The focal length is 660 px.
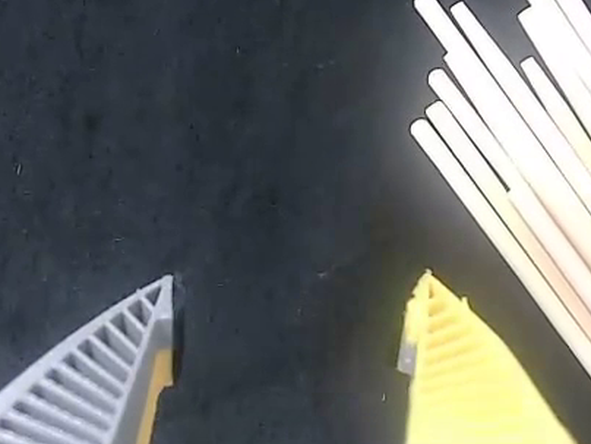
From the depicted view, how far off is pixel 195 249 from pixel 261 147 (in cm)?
3.9

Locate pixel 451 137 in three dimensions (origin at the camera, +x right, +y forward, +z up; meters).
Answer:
(0.047, 0.204, 0.026)

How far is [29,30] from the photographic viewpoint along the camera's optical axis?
219 millimetres

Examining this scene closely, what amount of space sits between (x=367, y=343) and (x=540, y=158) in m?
0.075

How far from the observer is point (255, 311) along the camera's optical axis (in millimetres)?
208

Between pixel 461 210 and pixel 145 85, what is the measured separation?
0.108 meters

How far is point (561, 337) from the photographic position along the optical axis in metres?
0.201

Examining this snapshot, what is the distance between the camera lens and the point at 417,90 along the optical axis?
0.679 ft

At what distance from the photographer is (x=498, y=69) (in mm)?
204

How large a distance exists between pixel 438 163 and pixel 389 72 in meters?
0.032

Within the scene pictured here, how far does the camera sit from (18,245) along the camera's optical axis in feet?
0.709

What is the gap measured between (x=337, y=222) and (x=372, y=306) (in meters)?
0.028

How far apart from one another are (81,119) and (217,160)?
4.9 cm

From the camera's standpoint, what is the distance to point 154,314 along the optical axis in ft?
0.366

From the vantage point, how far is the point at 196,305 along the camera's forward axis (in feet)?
0.690

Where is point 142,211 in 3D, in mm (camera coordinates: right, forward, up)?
(-50, 213, 3)

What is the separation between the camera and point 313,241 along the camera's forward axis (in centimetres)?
20.8

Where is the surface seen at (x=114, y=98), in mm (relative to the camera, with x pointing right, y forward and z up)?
(-60, 215, 41)
